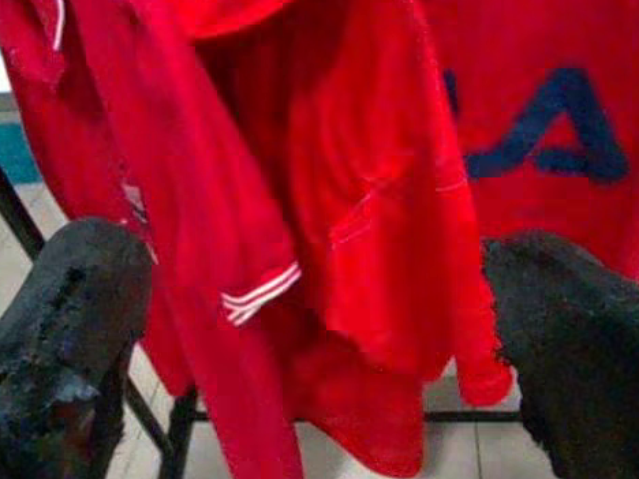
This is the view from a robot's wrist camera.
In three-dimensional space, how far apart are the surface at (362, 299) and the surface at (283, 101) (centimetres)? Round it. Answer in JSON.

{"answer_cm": 15}

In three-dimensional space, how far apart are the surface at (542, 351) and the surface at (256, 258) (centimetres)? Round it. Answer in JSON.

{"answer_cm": 24}

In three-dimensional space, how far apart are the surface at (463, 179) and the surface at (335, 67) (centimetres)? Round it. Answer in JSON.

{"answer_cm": 9}

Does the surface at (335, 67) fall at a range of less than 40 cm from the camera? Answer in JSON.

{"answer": true}

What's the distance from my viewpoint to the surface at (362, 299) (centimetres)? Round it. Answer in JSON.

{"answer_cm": 39}

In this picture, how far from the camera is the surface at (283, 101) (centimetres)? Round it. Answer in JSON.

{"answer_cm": 34}

